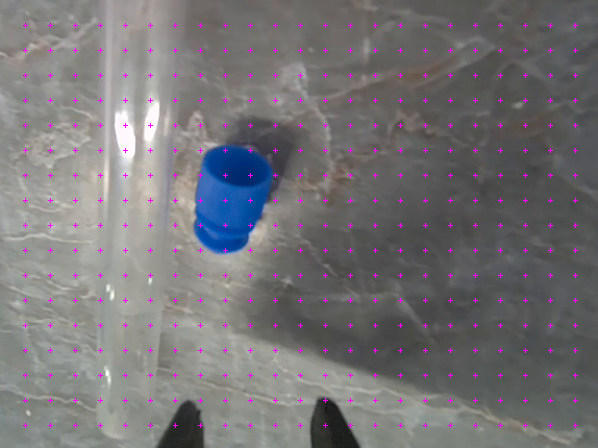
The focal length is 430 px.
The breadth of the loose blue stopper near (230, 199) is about 0.6 in.
